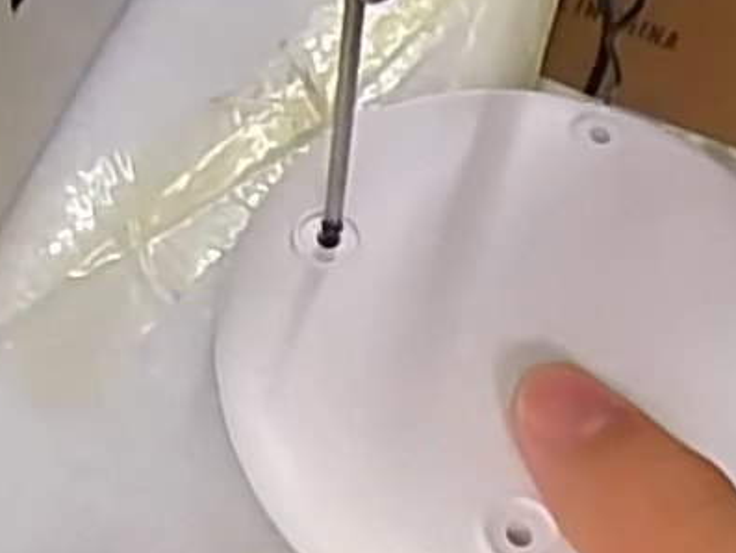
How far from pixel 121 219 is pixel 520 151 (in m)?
0.074

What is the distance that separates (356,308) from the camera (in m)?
0.194

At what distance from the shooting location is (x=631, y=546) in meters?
0.168

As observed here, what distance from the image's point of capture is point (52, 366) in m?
0.205

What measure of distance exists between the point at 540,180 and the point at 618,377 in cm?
4.2

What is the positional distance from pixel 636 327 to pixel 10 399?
0.105 m

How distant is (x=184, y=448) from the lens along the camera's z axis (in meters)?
0.202

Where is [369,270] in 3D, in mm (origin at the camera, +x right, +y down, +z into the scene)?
(0, -1, 200)

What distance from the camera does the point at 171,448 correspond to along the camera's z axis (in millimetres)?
201

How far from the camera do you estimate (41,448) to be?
0.646 ft

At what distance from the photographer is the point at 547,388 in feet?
0.594

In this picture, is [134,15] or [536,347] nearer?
[536,347]

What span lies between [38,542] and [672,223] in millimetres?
121

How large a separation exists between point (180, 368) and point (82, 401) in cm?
1.8

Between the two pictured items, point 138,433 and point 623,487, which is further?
point 138,433

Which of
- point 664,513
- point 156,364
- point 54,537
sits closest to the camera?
point 664,513

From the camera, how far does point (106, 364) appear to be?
8.17 inches

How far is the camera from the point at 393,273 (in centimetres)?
20.1

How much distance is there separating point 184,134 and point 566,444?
105 millimetres

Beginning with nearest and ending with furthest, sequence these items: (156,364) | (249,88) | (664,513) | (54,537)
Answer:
1. (664,513)
2. (54,537)
3. (156,364)
4. (249,88)

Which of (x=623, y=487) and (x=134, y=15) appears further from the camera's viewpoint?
(x=134, y=15)

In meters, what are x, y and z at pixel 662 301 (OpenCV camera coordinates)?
(0.050, 0.004, 0.207)

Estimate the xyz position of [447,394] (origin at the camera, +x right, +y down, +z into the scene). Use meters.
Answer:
(0.012, 0.018, 0.186)
